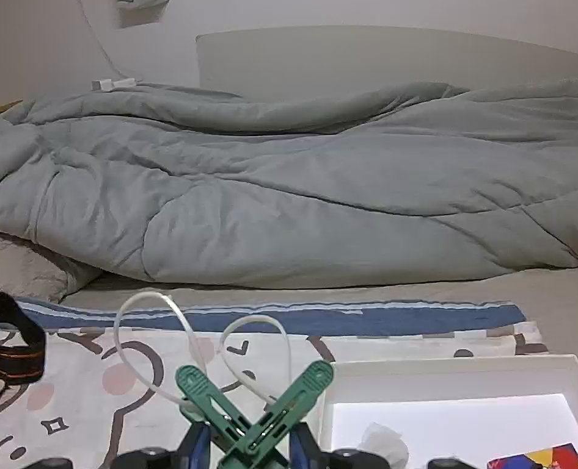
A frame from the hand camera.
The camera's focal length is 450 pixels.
From the lens, the point at (451, 200) is about 68 centimeters away.
Comparing how far the point at (22, 127) and the point at (420, 11) are from the camera, the farther is the point at (420, 11).
Of the point at (52, 6) and the point at (464, 174), the camera is closer to the point at (464, 174).
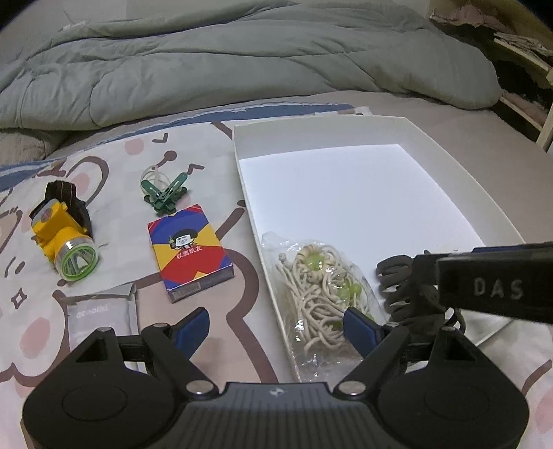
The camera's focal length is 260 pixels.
From the lens, the point at (373, 387) is about 6 centimeters away.
Comparing how far the point at (405, 247) and the point at (357, 65) are from the camera, the farther is the point at (357, 65).
Of the point at (243, 332) and the point at (458, 347), the camera is closer to the point at (458, 347).
